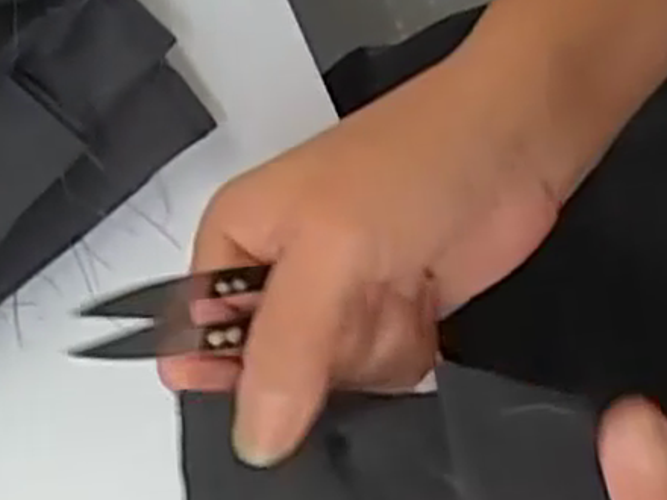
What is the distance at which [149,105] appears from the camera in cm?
38.0

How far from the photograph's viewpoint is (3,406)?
1.234ft

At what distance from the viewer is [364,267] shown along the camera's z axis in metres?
0.25

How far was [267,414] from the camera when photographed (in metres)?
0.25

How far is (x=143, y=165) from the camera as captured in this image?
37.9 centimetres

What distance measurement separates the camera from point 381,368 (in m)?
0.28

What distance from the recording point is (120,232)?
375mm

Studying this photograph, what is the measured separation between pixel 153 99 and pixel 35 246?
0.215 feet

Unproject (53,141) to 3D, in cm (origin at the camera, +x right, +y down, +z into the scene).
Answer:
(-9.4, -3.6, 35.9)

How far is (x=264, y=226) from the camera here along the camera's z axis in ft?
0.86

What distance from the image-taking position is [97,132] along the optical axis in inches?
14.75

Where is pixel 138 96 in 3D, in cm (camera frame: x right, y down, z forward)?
(-6.9, -5.4, 37.8)

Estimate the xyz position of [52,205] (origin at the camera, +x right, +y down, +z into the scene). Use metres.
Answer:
(-0.095, -0.015, 0.364)

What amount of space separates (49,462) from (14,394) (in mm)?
26
